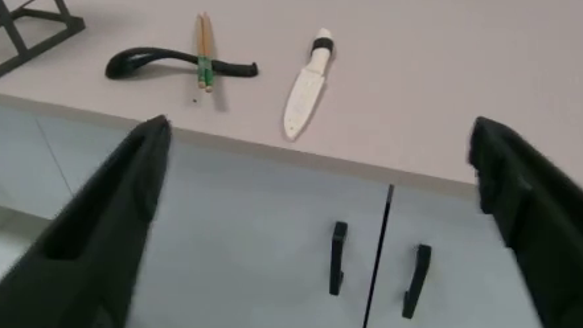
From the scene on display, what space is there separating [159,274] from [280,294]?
0.193m

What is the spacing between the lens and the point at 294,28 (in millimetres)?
556

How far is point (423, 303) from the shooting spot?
0.494m

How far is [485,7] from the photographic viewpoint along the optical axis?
0.614 m

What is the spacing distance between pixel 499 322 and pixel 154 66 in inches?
18.78

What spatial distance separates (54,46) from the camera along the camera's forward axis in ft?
1.732

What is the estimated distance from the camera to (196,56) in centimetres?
46.4

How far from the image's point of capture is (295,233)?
0.474m

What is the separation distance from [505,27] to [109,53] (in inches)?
20.12

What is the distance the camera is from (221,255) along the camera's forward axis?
549 millimetres

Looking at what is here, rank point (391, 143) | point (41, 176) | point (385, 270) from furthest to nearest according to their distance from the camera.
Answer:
point (41, 176) → point (385, 270) → point (391, 143)

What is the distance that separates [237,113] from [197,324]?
1.467 ft

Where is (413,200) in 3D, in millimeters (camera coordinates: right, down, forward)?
(109, 33, 391)

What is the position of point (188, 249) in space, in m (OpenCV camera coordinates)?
(-0.134, 0.111, 0.564)

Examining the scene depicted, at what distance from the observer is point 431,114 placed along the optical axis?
413 mm

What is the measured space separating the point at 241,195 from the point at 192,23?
10.51 inches

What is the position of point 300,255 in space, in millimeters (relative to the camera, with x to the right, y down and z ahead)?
(10, 105, 498)

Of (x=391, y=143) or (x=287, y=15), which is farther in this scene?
(x=287, y=15)

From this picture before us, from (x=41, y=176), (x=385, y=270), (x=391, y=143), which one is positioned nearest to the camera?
(x=391, y=143)

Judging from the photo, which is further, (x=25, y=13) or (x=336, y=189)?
(x=25, y=13)

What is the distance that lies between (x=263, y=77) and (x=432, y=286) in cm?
29.0

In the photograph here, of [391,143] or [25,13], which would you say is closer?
[391,143]

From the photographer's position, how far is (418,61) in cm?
49.1
